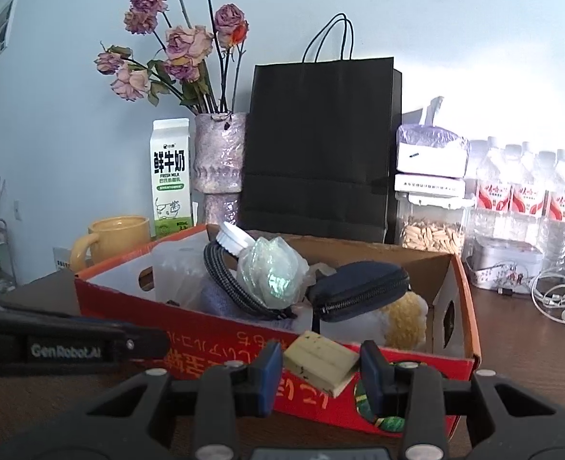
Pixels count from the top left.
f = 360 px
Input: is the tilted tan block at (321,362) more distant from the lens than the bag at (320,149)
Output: Nope.
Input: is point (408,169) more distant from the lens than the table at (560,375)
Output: Yep.
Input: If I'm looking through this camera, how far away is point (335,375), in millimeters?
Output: ~126 mm.
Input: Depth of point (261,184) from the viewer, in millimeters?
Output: ~617 mm.
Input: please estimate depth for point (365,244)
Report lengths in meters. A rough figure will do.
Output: ~0.40 m.
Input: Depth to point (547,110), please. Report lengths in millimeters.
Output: ~467 mm.
